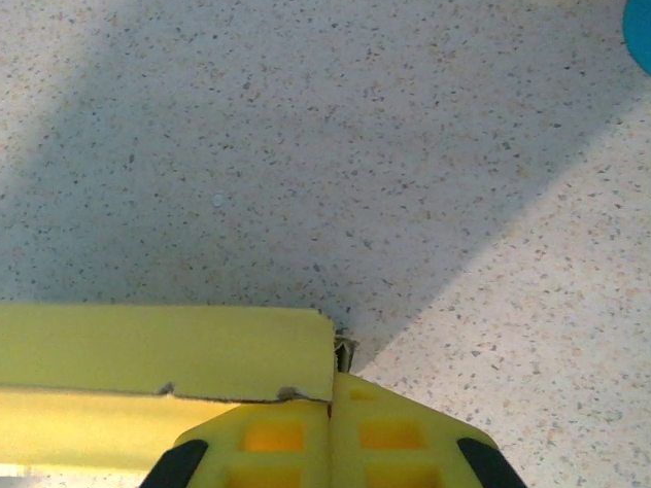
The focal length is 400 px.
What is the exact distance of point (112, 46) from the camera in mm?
260

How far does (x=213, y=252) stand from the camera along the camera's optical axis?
24.0 centimetres

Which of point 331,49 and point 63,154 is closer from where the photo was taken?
point 331,49

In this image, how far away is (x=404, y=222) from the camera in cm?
22.5

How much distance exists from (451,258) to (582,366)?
8.6cm

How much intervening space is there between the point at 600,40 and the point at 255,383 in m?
0.252

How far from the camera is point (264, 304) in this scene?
0.233 metres

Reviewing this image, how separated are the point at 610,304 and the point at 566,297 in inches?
0.86

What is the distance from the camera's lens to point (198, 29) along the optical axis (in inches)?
9.90

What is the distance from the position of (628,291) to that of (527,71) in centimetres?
12.9

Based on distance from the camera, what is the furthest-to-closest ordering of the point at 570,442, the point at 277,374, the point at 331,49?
the point at 331,49 > the point at 570,442 > the point at 277,374

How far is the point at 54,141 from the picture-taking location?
0.261 meters

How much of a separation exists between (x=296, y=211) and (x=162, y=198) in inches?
3.34

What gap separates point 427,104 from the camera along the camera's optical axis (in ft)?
0.746

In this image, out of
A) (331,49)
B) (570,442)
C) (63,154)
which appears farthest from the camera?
(63,154)

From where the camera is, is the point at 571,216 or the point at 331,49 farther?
the point at 331,49

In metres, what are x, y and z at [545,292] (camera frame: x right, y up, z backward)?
(0.116, -0.026, -0.212)

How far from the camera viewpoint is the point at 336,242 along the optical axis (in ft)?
0.753

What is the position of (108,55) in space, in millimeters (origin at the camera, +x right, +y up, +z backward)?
(-141, 123, -260)

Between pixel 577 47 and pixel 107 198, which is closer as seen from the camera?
pixel 577 47

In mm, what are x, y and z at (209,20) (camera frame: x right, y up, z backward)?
(-72, 140, -251)

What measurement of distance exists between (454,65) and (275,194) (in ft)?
0.410

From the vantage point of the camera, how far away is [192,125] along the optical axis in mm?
248
